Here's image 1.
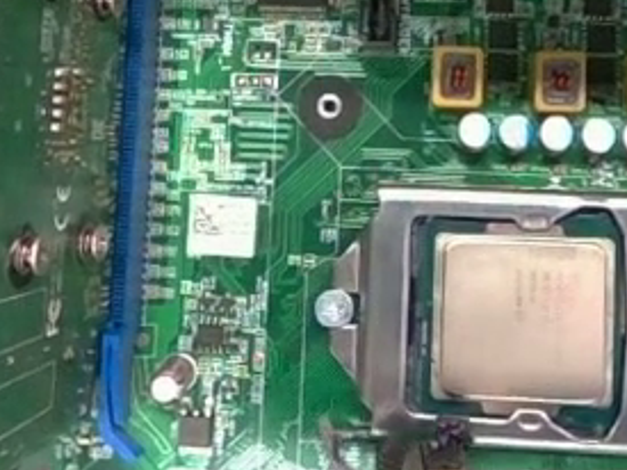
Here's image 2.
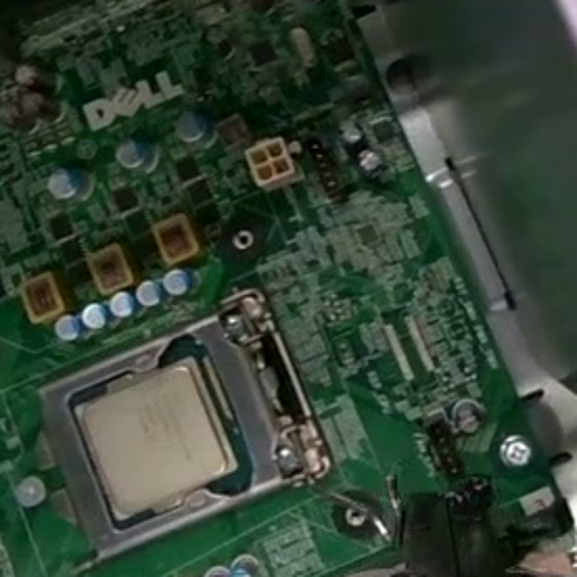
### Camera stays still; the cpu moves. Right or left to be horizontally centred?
right

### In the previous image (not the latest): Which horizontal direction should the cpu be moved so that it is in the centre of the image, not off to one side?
left

